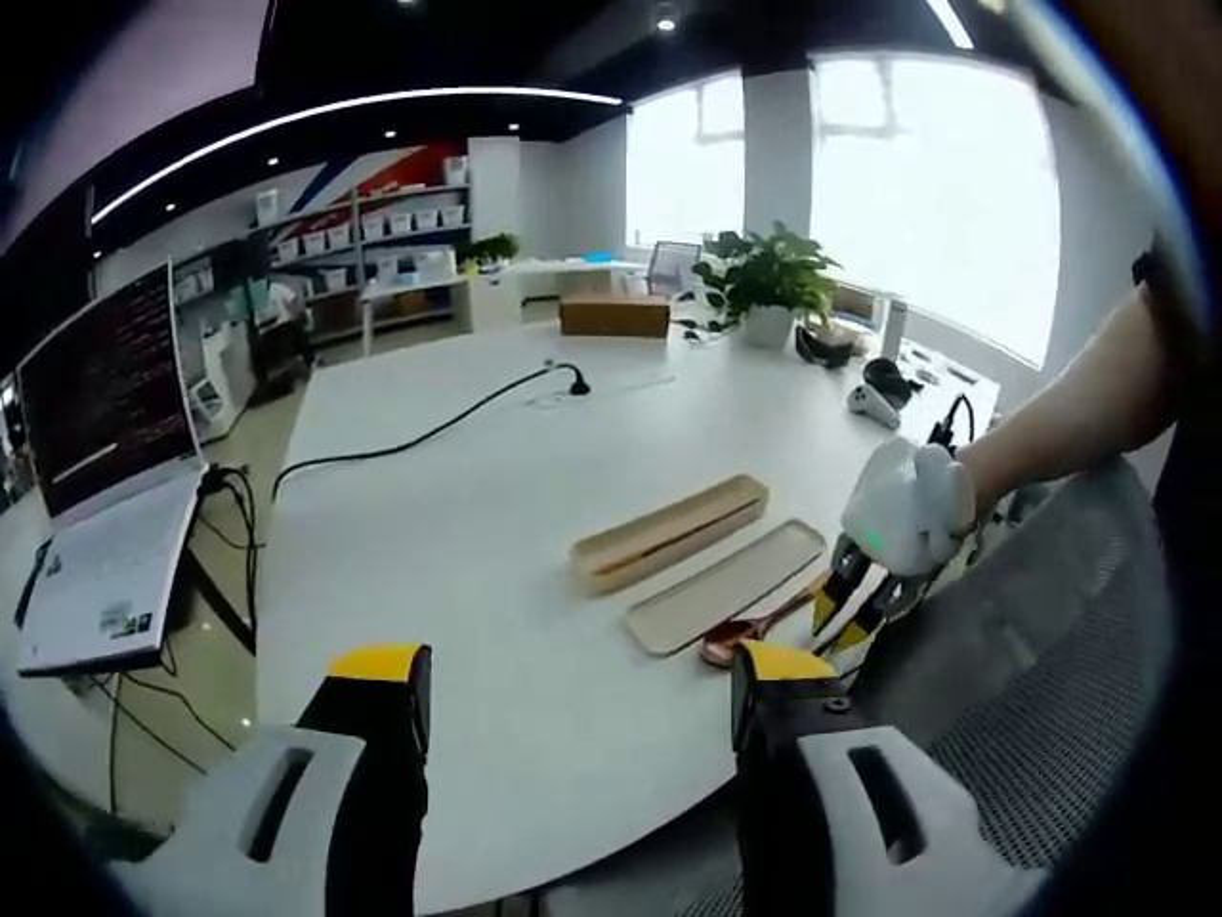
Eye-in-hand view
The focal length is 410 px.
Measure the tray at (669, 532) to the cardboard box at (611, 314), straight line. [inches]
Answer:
Estimated: 30.3 inches.
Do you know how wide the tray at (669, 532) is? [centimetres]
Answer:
My estimate is 5.5 centimetres.
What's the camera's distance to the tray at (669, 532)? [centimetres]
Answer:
Approximately 39.6 centimetres.
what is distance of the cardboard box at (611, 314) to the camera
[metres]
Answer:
The depth is 1.011 metres.
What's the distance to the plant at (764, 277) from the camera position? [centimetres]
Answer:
91.4 centimetres or so.
